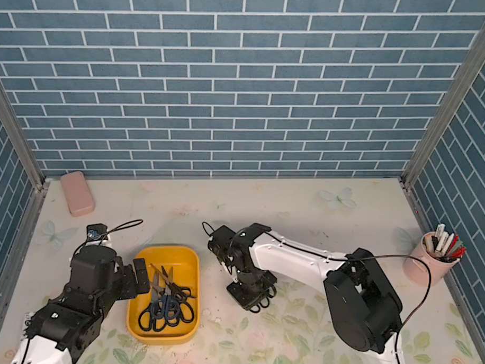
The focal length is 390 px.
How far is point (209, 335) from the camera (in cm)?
91.1
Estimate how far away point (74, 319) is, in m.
0.55
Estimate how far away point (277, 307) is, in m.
0.96
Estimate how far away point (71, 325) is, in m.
0.54
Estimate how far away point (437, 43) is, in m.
0.94
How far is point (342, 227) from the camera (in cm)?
112.6
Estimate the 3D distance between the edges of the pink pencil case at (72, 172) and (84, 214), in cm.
15.1
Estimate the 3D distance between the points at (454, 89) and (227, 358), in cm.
89.4
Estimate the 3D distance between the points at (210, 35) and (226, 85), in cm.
14.4
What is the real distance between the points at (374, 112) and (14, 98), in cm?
98.7
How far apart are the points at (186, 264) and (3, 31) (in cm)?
70.5
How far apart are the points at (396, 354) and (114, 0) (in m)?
0.89
